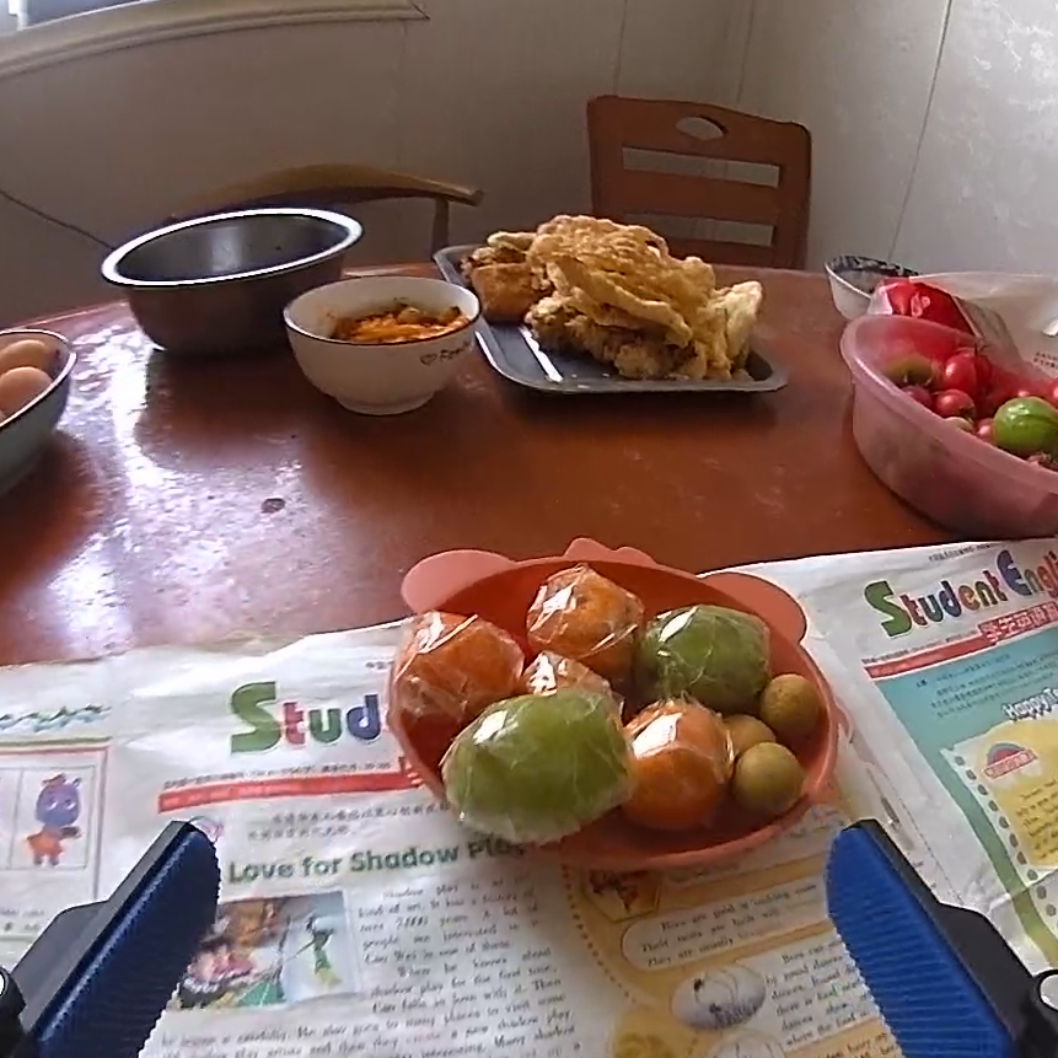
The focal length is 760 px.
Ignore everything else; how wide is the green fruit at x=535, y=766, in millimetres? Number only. 50
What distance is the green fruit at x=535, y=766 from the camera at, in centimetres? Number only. 19
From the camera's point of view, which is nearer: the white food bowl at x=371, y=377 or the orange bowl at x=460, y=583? orange bowl
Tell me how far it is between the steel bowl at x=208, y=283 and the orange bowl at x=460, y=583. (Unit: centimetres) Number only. 28
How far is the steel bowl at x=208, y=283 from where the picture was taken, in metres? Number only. 0.40
